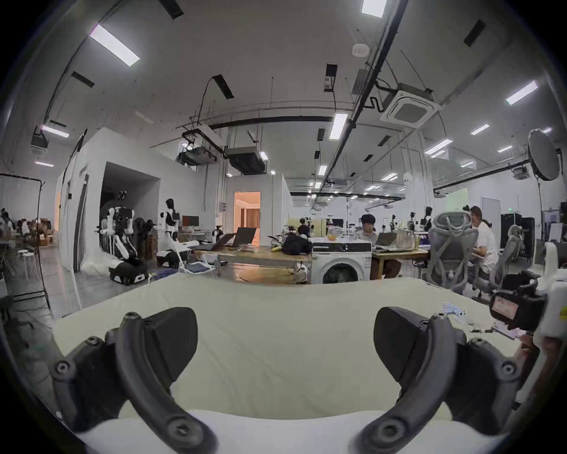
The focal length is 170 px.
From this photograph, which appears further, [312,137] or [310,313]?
[312,137]

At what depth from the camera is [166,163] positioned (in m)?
4.145

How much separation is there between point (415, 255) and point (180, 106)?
753.5cm

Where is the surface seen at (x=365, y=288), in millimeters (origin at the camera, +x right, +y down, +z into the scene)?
(561, 421, 1022)

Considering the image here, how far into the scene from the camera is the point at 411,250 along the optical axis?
141.6cm

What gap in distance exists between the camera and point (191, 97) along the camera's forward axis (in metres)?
3.991

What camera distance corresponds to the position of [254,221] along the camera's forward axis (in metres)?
6.773

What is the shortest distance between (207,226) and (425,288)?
20.963ft

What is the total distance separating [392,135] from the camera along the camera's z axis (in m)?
5.873

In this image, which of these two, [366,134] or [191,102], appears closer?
[191,102]

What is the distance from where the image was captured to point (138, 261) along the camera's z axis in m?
2.066

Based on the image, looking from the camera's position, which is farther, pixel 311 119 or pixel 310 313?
pixel 311 119

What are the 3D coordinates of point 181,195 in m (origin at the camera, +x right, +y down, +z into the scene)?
(-3.449, -1.079, 4.925)

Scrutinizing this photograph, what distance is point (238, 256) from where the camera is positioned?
130.4 centimetres

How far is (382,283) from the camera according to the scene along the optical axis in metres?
1.089

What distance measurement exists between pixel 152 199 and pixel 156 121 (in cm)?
390.3

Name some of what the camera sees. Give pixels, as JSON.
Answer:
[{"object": "blue-and-white striped cloth", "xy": [454, 309]}]

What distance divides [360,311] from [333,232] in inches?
40.39
